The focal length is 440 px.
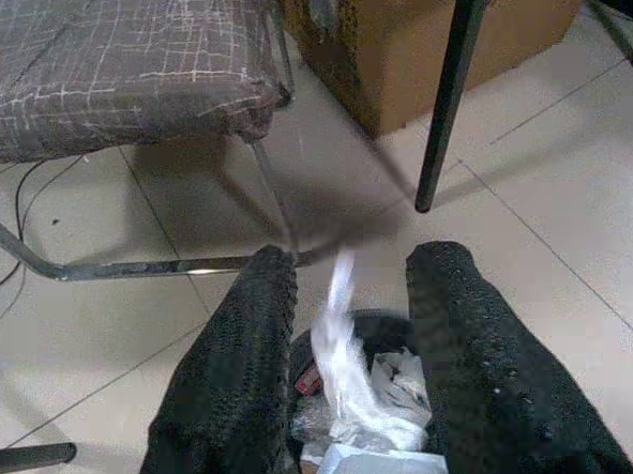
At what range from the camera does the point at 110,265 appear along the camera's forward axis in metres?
0.725

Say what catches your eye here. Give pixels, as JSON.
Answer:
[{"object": "crumpled white scrap", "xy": [346, 346]}]

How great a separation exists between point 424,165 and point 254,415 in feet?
2.051

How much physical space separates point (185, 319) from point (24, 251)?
0.890 ft

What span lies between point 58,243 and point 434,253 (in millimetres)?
817

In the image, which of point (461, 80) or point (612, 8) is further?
point (612, 8)

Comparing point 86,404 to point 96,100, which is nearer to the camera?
point 96,100

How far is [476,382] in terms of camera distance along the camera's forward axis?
63mm

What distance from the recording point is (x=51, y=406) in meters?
0.638

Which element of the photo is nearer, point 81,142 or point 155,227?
point 81,142

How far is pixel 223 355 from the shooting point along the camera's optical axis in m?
0.066

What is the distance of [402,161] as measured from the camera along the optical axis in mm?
775

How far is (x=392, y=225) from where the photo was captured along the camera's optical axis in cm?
72.8

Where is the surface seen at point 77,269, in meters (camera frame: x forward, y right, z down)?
(0.721, -0.396, 0.053)

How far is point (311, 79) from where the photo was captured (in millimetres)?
861

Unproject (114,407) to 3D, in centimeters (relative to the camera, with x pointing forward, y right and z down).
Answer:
(63.4, -29.5, 24.8)

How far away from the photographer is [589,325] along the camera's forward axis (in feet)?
2.104

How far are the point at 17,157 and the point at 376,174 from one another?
533mm
